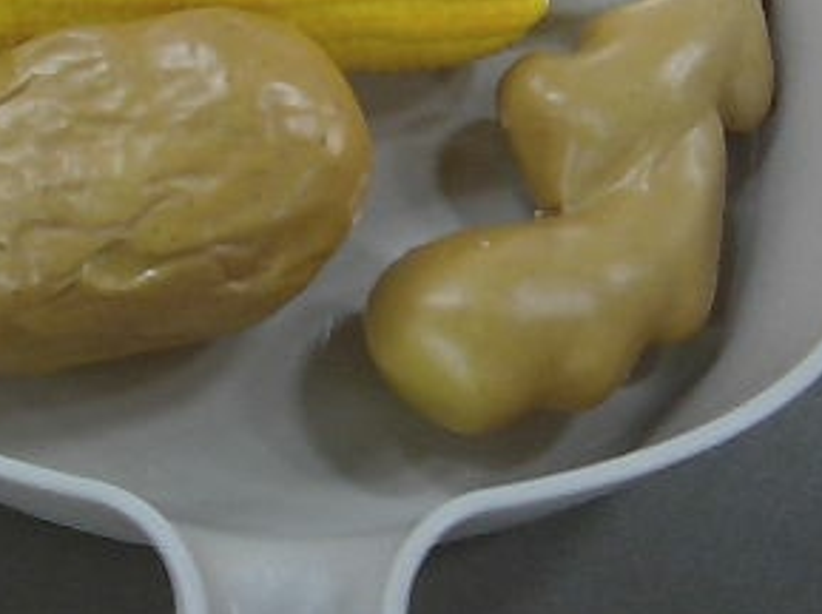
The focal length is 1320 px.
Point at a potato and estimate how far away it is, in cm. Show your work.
Pixel: (106, 191)
Edges: (72, 29), (135, 352)
Span in the image = √((135 - 72)² + (352 - 29)²) = 329 px
Physical span ≈ 5.4 cm
Depth = focal length × physical span / span in the image = 1320 × 5.4 / 329 = 21.7 cm
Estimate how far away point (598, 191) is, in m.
0.23
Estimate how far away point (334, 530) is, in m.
0.23
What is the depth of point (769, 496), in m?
0.25
